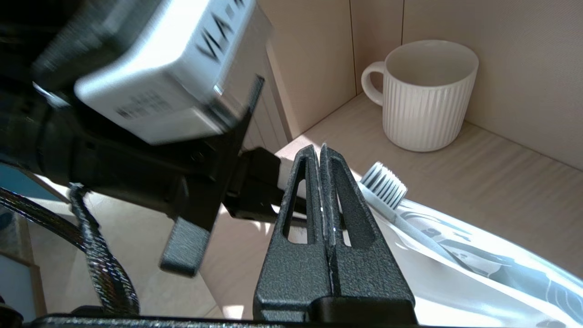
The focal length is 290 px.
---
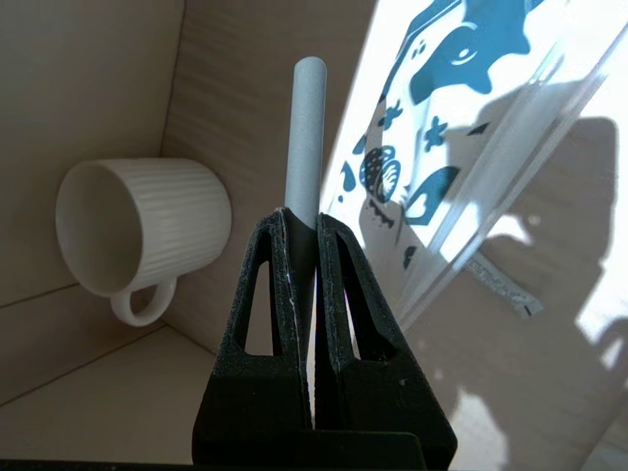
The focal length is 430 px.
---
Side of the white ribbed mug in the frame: left.
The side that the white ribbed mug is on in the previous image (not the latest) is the right.
